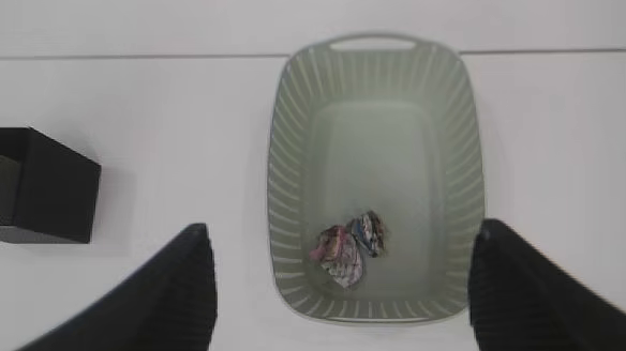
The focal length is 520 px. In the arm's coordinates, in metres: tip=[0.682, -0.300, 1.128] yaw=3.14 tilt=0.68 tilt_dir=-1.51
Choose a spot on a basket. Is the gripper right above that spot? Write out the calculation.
Basket: at (295, 157)
Going straight down, the gripper lands at: (354, 253)
Error right in the image ~ -0.050 m
Error up in the image ~ 0.082 m
Image right, in the arm's axes = (cos(yaw), sin(yaw)) = (cos(3.14), sin(3.14)) = (-1.000, 0.002)
Image up, in the arm's axes = (-sin(yaw), cos(yaw)) = (-0.002, -1.000)
Move = error right * image right + error up * image up = -0.050 * (-1.000, 0.002) + 0.082 * (-0.002, -1.000) = (0.050, -0.082) m
Goal = tip + move = (0.682, -0.300) + (0.050, -0.082) = (0.732, -0.382) m
Length of the move = sqrt(0.050**2 + (-0.082)**2) = 0.096 m
Lined up (within 0.02 m)? 0.096 >= 0.02, so no
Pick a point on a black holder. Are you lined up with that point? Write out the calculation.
Black holder: at (43, 185)
Going straight down, the gripper lands at: (354, 253)
Error right in the image ~ -0.246 m
Error up in the image ~ 0.057 m
Image right, in the arm's axes = (cos(yaw), sin(yaw)) = (cos(3.14), sin(3.14)) = (-1.000, 0.002)
Image up, in the arm's axes = (-sin(yaw), cos(yaw)) = (-0.002, -1.000)
Move = error right * image right + error up * image up = -0.246 * (-1.000, 0.002) + 0.057 * (-0.002, -1.000) = (0.246, -0.057) m
Goal = tip + move = (0.682, -0.300) + (0.246, -0.057) = (0.928, -0.357) m
Length of the move = sqrt(0.246**2 + (-0.057)**2) = 0.253 m
Lined up (within 0.02 m)? 0.253 >= 0.02, so no
